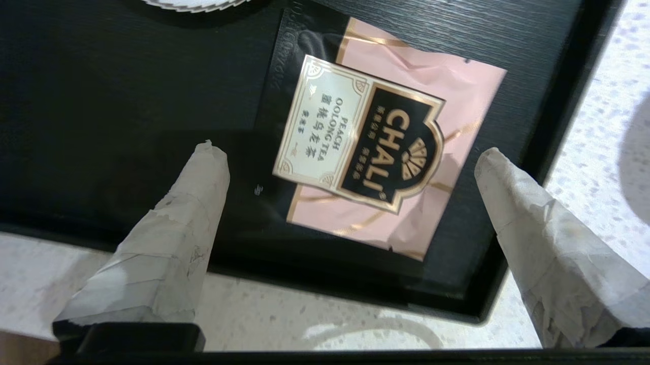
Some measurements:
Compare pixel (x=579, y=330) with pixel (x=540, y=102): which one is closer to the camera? pixel (x=579, y=330)
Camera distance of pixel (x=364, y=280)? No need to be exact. 16 cm
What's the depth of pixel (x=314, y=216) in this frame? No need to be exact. 15 cm
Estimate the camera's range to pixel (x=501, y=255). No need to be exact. 15 cm
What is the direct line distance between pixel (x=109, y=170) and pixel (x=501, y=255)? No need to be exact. 18 cm
